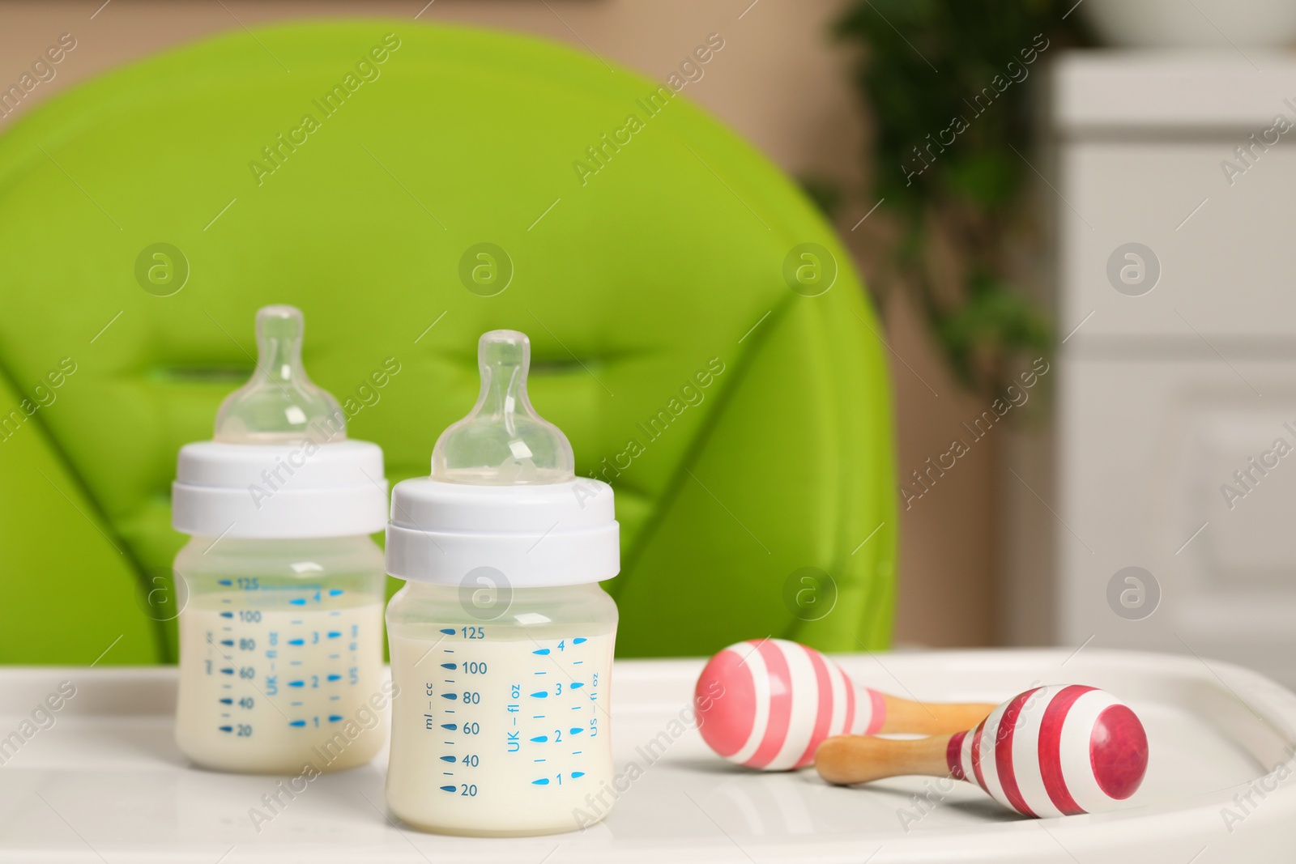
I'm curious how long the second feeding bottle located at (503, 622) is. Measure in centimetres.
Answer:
My estimate is 14.2 cm.
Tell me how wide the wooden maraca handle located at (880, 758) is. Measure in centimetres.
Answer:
Probably around 1.2 cm.
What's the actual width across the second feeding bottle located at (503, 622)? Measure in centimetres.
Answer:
About 6.3 cm.
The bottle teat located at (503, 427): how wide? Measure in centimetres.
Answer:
Looks like 4.6 cm.
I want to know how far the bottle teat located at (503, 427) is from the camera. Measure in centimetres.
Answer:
Approximately 57.4 cm.
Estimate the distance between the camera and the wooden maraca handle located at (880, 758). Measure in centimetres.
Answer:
Depth: 59.3 cm.
